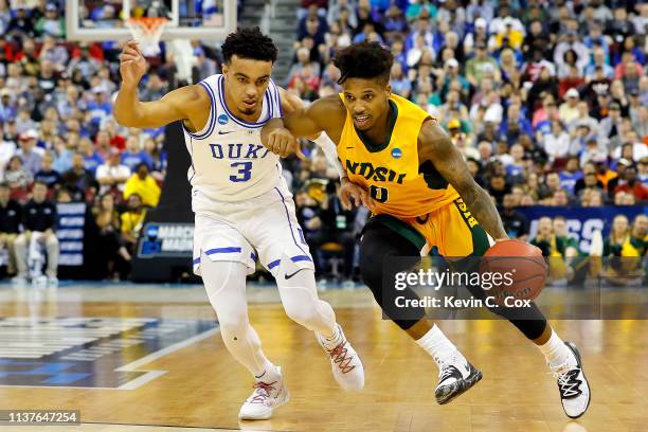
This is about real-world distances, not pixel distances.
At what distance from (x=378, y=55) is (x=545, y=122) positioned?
35.6 ft

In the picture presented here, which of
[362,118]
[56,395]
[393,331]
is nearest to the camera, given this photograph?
[362,118]

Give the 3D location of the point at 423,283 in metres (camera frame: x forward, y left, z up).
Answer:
(11.01, -1.06, -0.72)

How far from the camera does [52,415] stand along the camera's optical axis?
18.1 feet

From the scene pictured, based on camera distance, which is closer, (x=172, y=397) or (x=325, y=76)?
(x=172, y=397)

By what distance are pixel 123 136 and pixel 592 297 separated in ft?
28.3

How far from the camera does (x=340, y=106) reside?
550 cm

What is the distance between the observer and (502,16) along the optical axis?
18.1m

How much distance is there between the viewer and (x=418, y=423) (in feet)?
17.8

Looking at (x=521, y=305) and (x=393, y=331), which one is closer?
(x=521, y=305)

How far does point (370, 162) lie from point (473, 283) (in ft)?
2.95

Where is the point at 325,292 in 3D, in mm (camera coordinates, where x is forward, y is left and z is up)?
(13164, -20, -983)

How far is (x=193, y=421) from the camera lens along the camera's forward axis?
5.42m

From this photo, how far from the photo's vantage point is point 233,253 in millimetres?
5555

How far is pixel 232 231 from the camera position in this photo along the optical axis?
5.65m

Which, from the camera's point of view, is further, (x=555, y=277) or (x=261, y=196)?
(x=555, y=277)

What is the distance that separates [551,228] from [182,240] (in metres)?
4.84

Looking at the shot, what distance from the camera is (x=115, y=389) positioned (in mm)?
6441

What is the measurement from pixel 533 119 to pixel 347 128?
439 inches

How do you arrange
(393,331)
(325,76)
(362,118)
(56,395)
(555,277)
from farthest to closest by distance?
(325,76) > (555,277) > (393,331) > (56,395) > (362,118)

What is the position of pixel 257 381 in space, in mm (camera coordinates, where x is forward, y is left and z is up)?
(5793, 373, -934)

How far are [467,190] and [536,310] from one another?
0.82 meters

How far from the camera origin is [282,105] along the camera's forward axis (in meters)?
5.80
